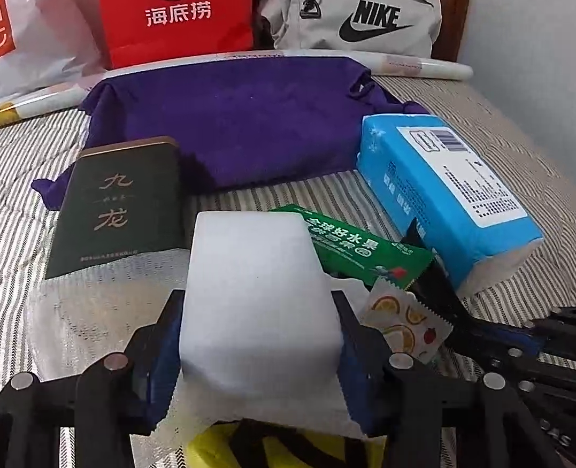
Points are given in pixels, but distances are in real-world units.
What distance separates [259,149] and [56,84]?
0.332 m

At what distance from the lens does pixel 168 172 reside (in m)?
0.189

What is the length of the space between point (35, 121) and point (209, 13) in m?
0.299

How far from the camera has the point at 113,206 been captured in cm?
16.4

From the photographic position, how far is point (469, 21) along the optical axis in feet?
1.853

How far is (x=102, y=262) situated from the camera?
14.0 cm

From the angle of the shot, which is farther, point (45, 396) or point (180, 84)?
point (180, 84)

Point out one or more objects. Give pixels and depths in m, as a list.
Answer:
- purple cloth (236, 116): 0.342 m
- dark green box (118, 207): 0.164 m
- white foam block (258, 298): 0.104 m
- green snack packet (365, 250): 0.204 m

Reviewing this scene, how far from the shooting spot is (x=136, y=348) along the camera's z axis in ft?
0.262

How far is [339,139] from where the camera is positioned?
0.273m

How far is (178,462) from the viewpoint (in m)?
0.136

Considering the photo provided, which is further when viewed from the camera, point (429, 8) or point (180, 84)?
point (429, 8)

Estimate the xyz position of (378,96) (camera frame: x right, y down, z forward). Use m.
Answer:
(0.112, -0.163, 0.360)

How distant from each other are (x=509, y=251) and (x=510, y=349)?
65mm

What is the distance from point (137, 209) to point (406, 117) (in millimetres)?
230

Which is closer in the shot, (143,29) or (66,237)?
(66,237)

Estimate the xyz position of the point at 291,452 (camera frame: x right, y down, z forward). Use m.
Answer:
(0.004, 0.096, 0.122)

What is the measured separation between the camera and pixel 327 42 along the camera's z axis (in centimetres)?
44.5
